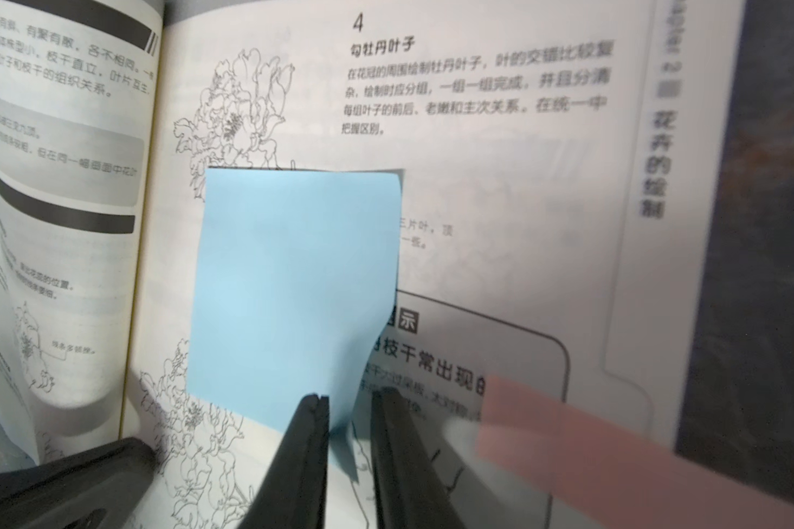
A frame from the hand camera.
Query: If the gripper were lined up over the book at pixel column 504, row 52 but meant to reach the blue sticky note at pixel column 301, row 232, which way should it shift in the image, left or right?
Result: left
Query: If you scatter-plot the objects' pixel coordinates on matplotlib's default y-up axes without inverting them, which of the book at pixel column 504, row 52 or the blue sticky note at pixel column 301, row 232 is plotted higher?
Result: the blue sticky note
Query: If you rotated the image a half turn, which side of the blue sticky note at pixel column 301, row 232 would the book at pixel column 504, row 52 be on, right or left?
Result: left
